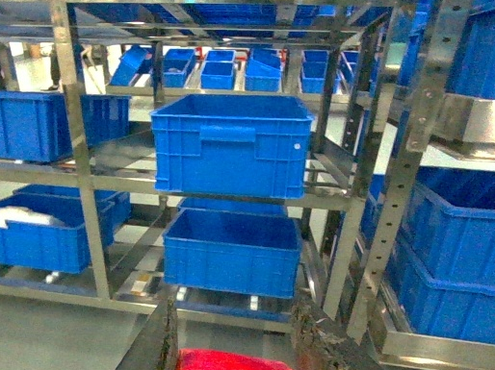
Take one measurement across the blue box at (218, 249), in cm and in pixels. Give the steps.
Actual size ≈ 40.4 cm
Opposite edges: (164, 243), (298, 259)
Apparent size = √((298 − 164)² + (259 − 243)²) = 135 px
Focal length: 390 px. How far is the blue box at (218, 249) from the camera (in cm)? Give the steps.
Depth = focal length × actual size ÷ apparent size = 390 × 40.4 ÷ 135 = 116.7 cm
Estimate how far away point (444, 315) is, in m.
0.905
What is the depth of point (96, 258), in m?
1.092
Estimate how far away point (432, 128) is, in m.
0.794
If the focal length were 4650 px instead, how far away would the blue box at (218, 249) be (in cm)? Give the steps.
Depth = focal length × actual size ÷ apparent size = 4650 × 40.4 ÷ 135 = 1391.6 cm
